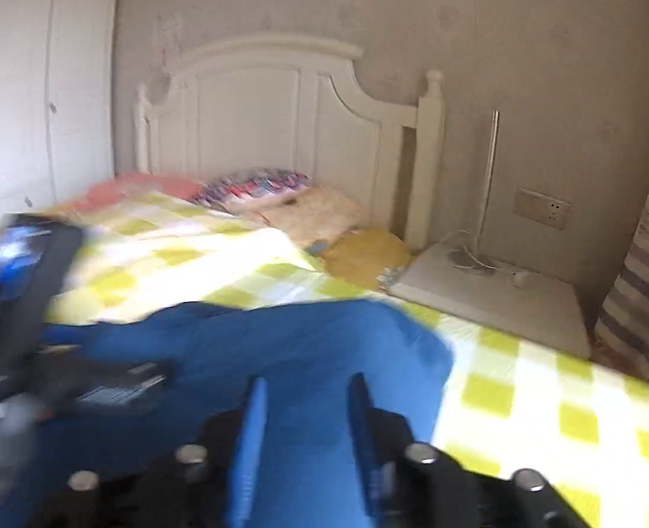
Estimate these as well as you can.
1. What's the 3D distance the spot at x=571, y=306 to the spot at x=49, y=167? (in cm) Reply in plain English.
The estimated distance from the spot at x=49, y=167 to the spot at x=571, y=306 is 244.5 cm.
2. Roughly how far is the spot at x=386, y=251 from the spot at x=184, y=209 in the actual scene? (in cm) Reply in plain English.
Straight-line distance, the spot at x=386, y=251 to the spot at x=184, y=209: 61.1 cm.
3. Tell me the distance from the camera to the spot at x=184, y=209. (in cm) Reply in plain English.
The camera sees the spot at x=184, y=209 at a depth of 63.6 cm.
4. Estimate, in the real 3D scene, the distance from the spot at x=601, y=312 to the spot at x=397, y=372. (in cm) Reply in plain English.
The spot at x=601, y=312 and the spot at x=397, y=372 sit about 82.8 cm from each other.
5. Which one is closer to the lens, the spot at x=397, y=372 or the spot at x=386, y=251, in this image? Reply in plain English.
Of the spot at x=397, y=372 and the spot at x=386, y=251, nearest the camera position is the spot at x=397, y=372.
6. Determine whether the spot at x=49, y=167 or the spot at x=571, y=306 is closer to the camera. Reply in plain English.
Of the spot at x=571, y=306 and the spot at x=49, y=167, the one nearer the lens is the spot at x=571, y=306.
